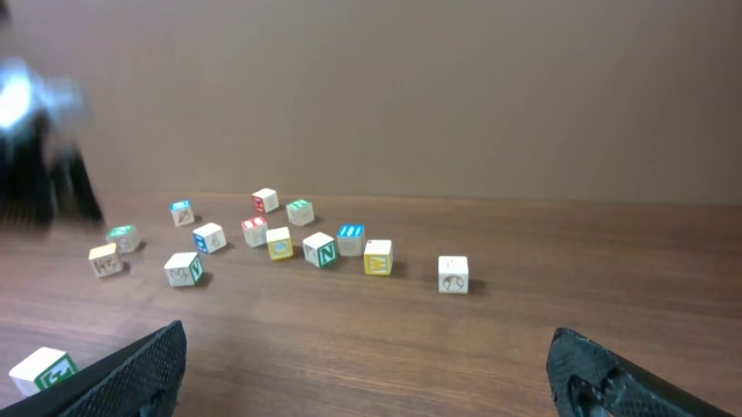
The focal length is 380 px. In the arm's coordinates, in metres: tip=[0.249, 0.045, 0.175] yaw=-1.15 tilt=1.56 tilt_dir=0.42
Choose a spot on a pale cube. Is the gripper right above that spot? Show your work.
Pale cube: at (452, 264)
Where the gripper would land: below the image
Gap right in the image ≈ 0.078 m
Gap up in the image ≈ 0.264 m
Image right, in the arm's axes = (cos(yaw), sin(yaw)) = (cos(-1.15), sin(-1.15)) = (0.408, -0.913)
Image up, in the arm's axes = (-sin(yaw), cos(yaw)) = (0.913, 0.408)
Move = gap right × image right + gap up × image up = 0.078 × (0.408, -0.913) + 0.264 × (0.913, 0.408) = (0.273, 0.036) m
Goal = tip + move = (0.249, 0.045) + (0.273, 0.036) = (0.522, 0.081) m
Length of the move = √(0.273² + 0.036²) = 0.275 m
Lined up (within 0.02 m)? 0.275 ≥ 0.02, so no
